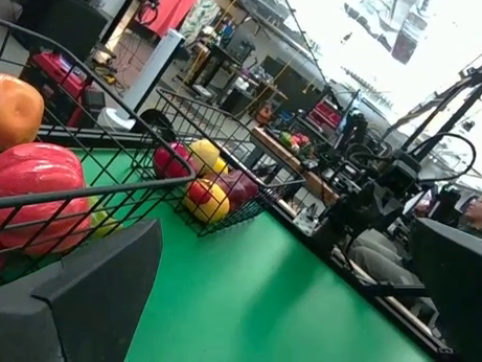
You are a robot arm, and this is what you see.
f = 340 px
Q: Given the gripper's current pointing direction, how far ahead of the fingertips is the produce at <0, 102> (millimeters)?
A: The produce at <0, 102> is 179 millimeters ahead.
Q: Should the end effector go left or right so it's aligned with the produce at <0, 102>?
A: It's left for the produce at <0, 102>.
